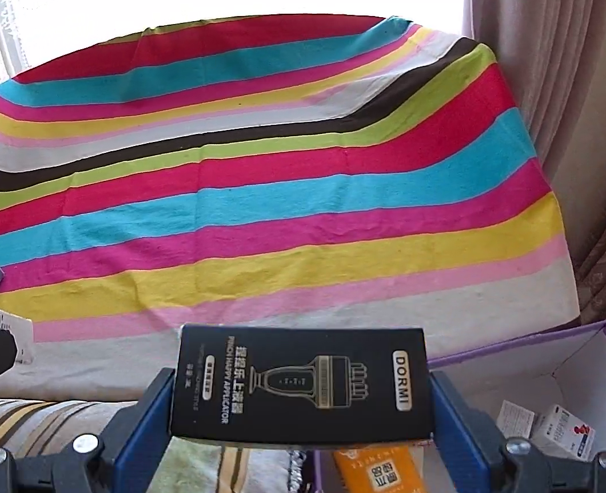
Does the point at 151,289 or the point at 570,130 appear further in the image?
the point at 570,130

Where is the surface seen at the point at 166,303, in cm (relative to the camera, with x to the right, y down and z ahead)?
(-11.1, 4.5, 26.8)

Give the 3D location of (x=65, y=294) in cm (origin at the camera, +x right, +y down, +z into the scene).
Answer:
(-22.5, 4.0, 27.6)

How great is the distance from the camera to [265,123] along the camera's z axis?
49.6cm

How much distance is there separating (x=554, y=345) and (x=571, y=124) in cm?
50.6

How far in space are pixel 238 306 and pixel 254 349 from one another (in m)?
0.169

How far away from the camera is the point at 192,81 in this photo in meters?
0.580

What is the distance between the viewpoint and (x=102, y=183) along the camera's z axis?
402 millimetres

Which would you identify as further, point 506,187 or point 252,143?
point 252,143

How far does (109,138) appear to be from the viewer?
0.499 metres

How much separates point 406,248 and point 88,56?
674 mm

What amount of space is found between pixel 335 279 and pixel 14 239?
1.303 ft

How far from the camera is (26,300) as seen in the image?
10.61 inches

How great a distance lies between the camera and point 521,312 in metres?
0.261

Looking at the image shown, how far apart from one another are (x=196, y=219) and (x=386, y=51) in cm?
45.5

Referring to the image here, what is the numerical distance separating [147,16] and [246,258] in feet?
1.935

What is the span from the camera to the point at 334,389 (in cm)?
9.7

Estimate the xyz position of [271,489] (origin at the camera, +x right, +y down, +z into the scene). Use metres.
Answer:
(-0.017, 0.130, 0.156)

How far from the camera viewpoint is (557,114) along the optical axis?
0.475 meters

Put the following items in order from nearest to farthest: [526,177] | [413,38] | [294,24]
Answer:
[526,177] < [413,38] < [294,24]

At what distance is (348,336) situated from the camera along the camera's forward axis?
10.7cm

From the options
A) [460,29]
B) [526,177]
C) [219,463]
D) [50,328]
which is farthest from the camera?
[460,29]
